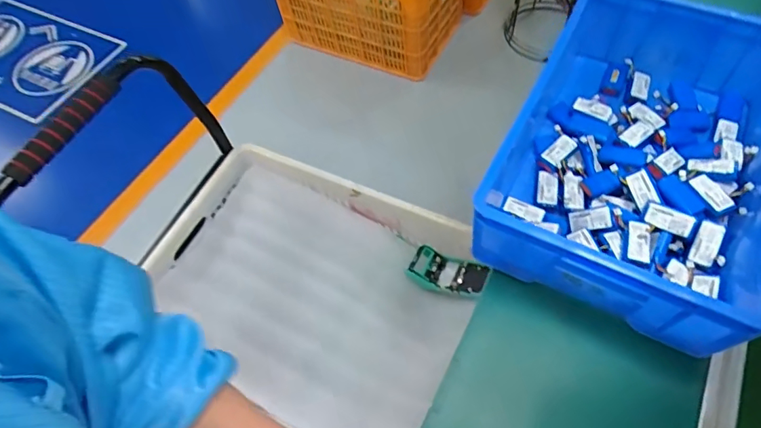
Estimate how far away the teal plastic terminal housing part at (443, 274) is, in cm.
101.5
